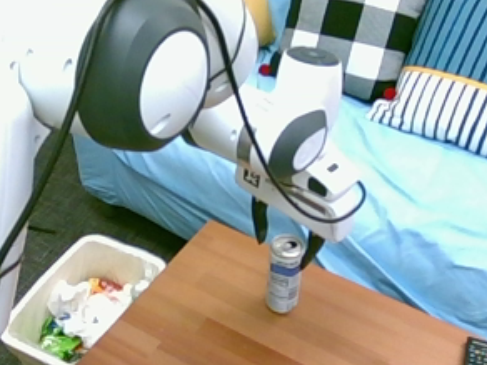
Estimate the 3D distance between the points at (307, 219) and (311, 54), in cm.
24.1
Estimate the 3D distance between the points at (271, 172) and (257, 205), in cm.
23.8
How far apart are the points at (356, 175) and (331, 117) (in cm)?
9.7
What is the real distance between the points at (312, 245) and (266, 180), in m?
0.12
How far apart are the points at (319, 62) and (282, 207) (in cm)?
24.4
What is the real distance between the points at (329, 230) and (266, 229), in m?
0.15
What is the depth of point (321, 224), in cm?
93.0
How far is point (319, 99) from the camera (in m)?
0.80
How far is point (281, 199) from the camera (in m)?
0.97
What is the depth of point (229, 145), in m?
0.80
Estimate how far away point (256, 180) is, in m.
0.99
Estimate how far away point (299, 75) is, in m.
0.79
